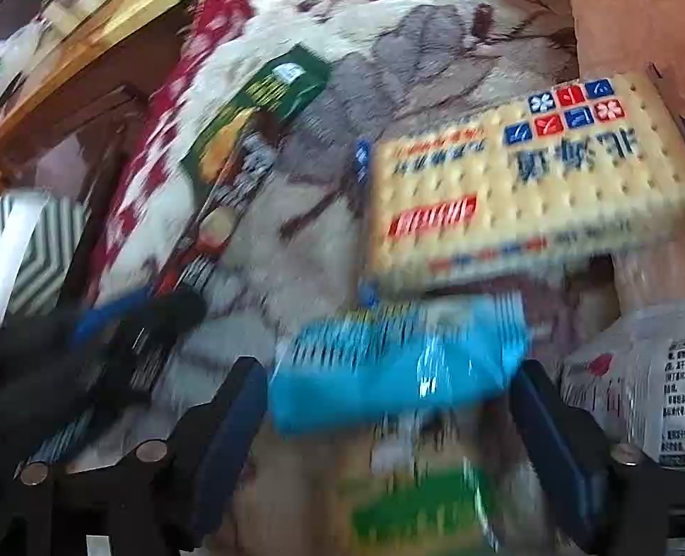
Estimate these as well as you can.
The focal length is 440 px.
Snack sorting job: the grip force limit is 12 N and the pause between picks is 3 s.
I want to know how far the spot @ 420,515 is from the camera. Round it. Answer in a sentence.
Relative to the camera, the spot @ 420,515 sits at a depth of 10 centimetres.
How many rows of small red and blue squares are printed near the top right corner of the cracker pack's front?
There are two rows of small squares.
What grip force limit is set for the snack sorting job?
The grip force limit is 12 N.
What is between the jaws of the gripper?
A shiny light blue packet is between the jaws.
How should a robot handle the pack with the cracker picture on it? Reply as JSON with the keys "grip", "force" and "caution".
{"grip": "close on two opposite sides of the pack", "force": "gentle", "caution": "avoid squeezing hard, as the contents may break"}
